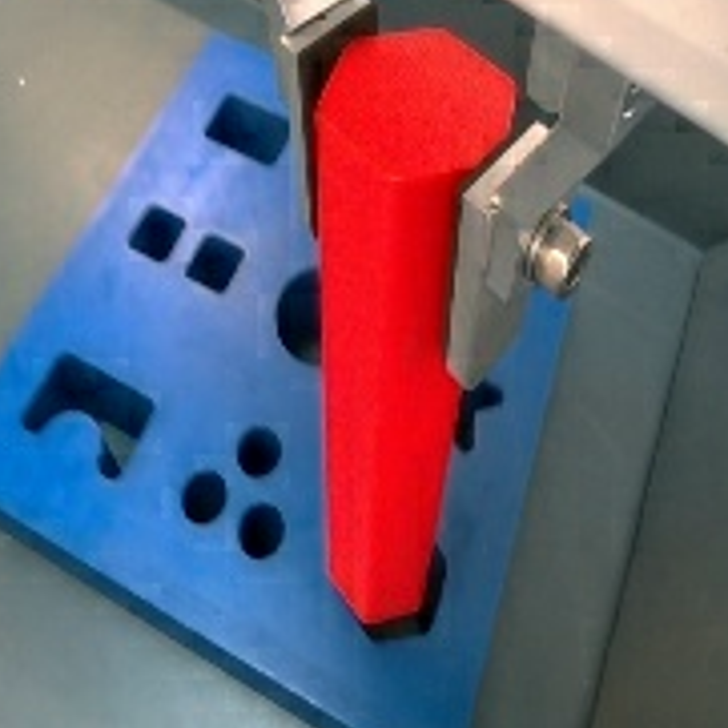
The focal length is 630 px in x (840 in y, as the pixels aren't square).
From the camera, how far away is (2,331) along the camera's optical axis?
0.343 m

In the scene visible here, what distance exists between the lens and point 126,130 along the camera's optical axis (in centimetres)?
40.5

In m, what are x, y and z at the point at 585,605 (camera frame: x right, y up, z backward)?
(0.107, -0.087, -0.297)

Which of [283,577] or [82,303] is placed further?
[82,303]

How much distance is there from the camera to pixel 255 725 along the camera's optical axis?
10.64 inches

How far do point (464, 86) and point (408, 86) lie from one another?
0.46 inches

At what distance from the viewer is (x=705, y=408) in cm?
31.9

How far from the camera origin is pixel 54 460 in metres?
0.261

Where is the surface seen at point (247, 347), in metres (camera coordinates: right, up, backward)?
(-0.053, 0.005, -0.287)

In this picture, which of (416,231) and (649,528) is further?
(649,528)

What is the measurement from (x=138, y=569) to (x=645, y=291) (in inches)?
11.88

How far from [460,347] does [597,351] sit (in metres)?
0.247

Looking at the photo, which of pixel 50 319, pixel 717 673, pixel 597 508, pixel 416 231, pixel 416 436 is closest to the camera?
pixel 416 231

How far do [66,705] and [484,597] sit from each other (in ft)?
0.604

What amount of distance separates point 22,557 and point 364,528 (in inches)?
7.73

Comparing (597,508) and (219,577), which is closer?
(219,577)

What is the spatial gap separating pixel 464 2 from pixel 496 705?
306mm

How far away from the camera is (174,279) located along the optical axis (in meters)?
0.300

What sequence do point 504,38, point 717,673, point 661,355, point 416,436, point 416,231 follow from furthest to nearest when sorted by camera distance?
point 504,38 > point 661,355 > point 717,673 > point 416,436 > point 416,231

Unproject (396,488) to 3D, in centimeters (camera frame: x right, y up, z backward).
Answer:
(0.9, -2.7, -17.7)

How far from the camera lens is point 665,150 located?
371mm

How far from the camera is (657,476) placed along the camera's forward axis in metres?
0.317

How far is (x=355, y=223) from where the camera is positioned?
12.8 cm
